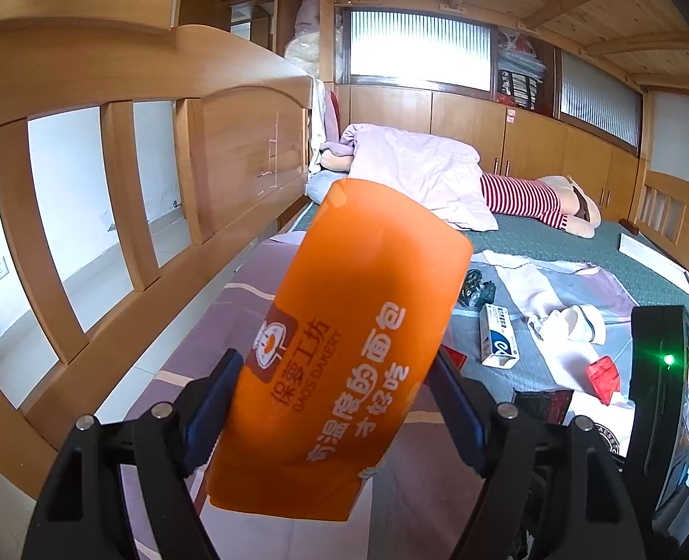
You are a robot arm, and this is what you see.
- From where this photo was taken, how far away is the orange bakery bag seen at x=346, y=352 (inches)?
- I'd estimate 3.8in.
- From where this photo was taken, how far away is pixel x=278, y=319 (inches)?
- I'd estimate 4.0in.
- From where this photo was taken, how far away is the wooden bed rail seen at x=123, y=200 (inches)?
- I'd estimate 9.6in.
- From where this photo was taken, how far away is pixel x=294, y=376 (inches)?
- I'd estimate 3.7in.
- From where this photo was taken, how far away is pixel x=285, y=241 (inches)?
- I'd estimate 25.2in.
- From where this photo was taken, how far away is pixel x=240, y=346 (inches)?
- I'd estimate 14.4in.
